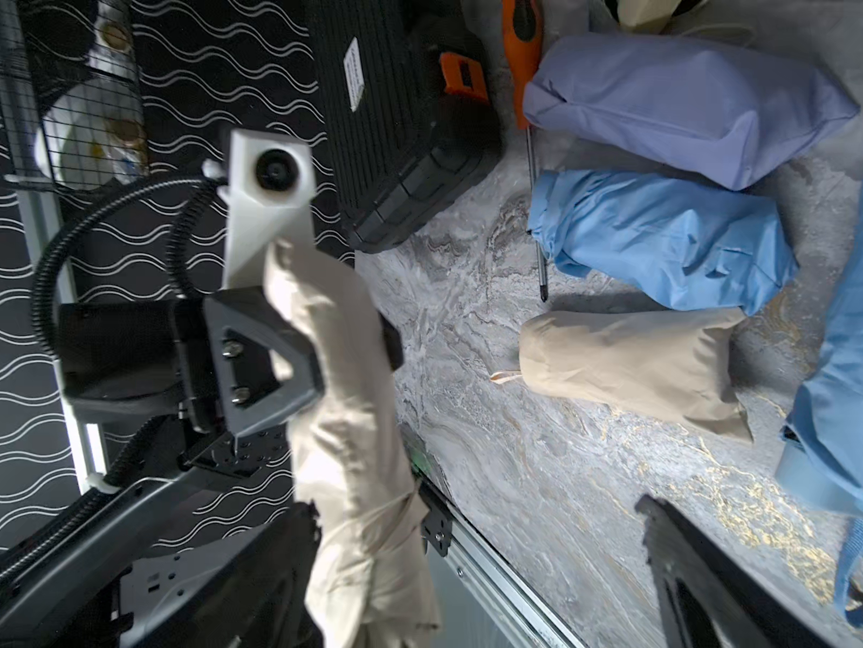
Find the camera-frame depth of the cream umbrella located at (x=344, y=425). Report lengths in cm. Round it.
That's 14cm.

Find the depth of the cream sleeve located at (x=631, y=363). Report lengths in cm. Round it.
That's 24cm.

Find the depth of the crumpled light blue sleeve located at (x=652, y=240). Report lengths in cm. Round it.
That's 22cm.

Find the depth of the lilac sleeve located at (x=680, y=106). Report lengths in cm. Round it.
That's 20cm.

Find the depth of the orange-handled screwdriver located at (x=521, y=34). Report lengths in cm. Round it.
That's 30cm.

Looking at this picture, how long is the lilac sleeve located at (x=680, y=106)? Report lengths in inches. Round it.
Best guess, 7in.

